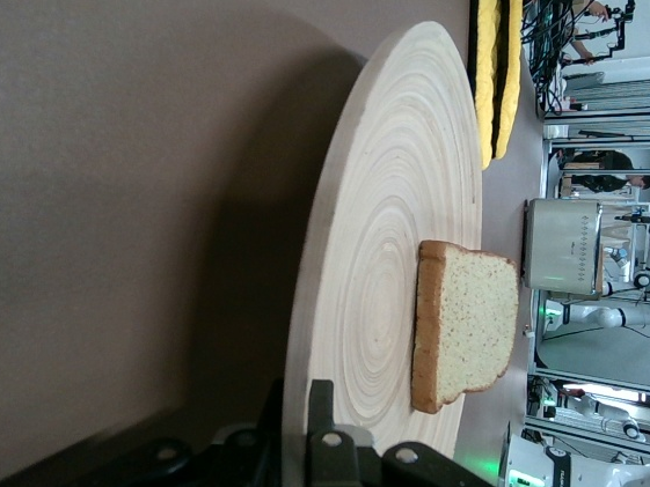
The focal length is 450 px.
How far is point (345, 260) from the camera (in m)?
0.20
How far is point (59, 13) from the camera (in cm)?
10.4
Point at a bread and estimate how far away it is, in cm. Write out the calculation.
Location: (468, 288)
Edges: (462, 392), (470, 250)
Size in pixels = √((470 − 462)² + (392 − 250)²) = 142 px
True size ≈ 10.3 cm
Depth = focal length × true size / size in pixels = 450 × 10.3 / 142 = 32.6 cm
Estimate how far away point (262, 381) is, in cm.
18.4
